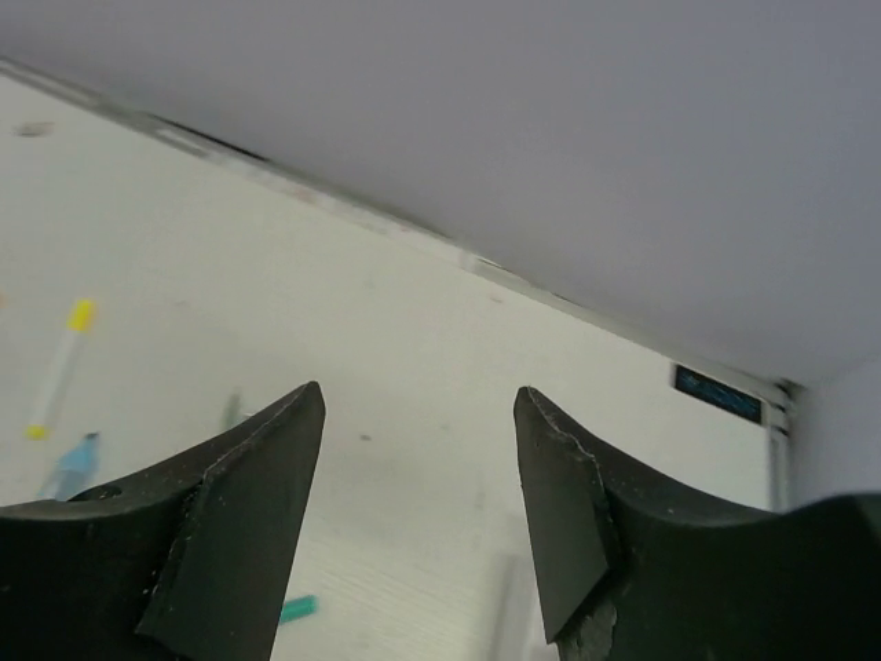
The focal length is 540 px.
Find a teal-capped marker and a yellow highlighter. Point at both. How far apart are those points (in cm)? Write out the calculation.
Teal-capped marker: at (300, 606), depth ≈ 38.5 cm
Yellow highlighter: at (80, 317), depth ≈ 45.9 cm
Difference across the image ≈ 29.7 cm
Depth difference = 45.9 - 38.5 = 7.4 cm
Distance = √(difference across the image² + depth difference²) = √(29.7² + 7.4²) = 30.6 cm
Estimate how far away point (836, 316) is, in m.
0.524
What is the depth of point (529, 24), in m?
0.404
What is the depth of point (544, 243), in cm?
57.7
